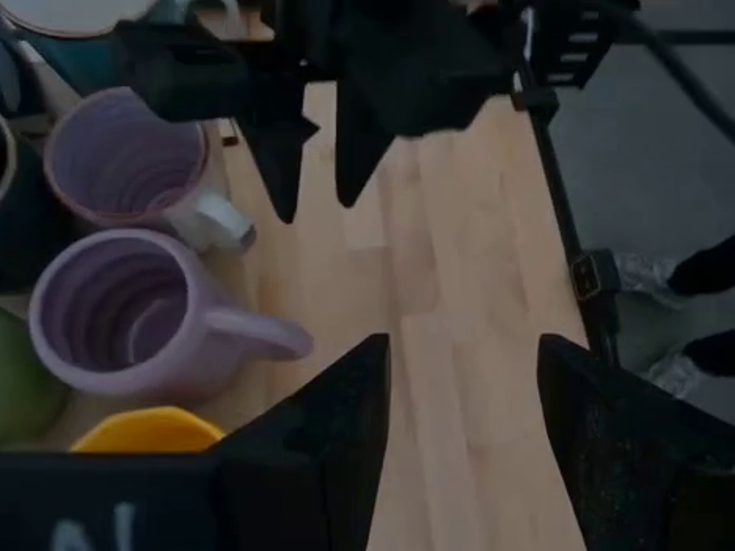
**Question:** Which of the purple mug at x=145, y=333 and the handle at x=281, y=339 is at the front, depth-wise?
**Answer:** the handle

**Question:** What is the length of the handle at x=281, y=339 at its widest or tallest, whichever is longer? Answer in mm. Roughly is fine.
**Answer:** 60 mm

